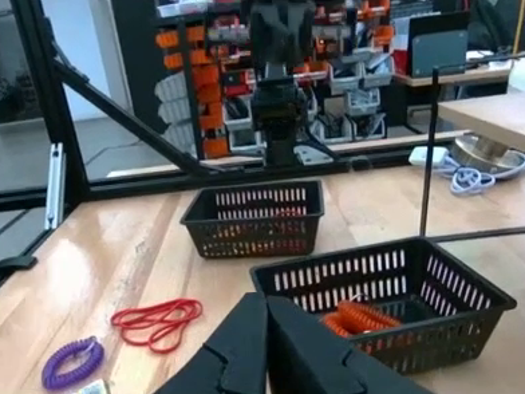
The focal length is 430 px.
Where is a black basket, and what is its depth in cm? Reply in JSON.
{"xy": [255, 220], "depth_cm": 46.8}
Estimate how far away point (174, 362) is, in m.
0.349
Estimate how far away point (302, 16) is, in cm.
49.5
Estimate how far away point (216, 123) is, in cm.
263.7
